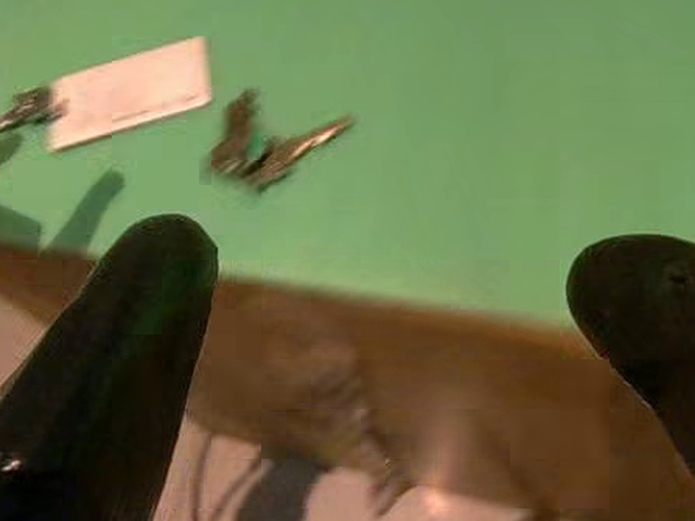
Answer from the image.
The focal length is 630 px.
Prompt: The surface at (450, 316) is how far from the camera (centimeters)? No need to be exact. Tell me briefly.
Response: The camera is separated from the surface at (450, 316) by 20 cm.

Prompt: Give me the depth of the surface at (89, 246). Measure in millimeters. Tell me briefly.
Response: From the viewpoint of this photo, the surface at (89, 246) is 243 mm away.

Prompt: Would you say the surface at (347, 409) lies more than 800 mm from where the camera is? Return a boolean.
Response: false

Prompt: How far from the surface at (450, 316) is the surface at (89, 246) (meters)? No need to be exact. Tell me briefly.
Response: As the crow flies, the surface at (89, 246) to the surface at (450, 316) is 0.14 m.

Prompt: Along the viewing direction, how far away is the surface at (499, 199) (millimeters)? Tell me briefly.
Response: The camera is separated from the surface at (499, 199) by 208 mm.

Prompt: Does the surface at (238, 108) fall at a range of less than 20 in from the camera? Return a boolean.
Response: true

